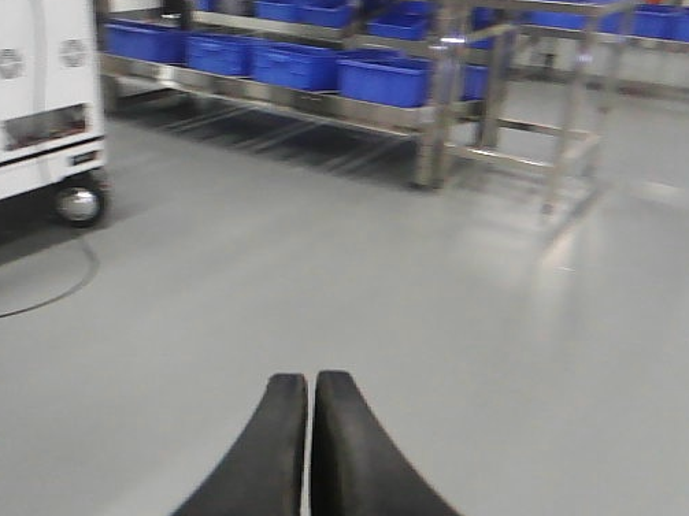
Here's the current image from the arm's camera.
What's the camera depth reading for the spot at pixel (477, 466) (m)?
1.45

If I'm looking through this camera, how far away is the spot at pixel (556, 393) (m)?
1.69

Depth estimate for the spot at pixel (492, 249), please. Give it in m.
2.42

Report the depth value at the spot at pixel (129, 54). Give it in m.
3.47

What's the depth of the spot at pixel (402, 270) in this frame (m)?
2.25

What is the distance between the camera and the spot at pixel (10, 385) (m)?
1.59

